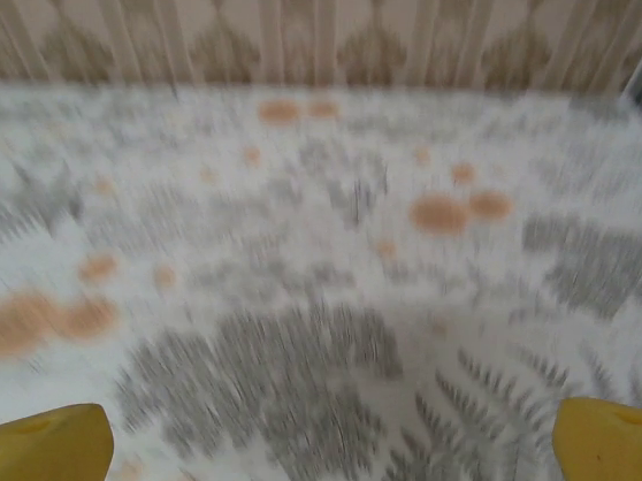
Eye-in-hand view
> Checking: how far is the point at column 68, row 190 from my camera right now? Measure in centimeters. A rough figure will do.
34 cm.
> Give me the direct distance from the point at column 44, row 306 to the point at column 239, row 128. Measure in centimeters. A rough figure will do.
21 cm.
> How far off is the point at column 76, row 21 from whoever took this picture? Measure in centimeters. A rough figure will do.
41 cm.
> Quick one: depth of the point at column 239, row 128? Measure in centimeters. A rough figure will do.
40 cm.
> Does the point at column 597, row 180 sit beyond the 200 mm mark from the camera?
Yep.
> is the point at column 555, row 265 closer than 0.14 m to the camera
Nope.
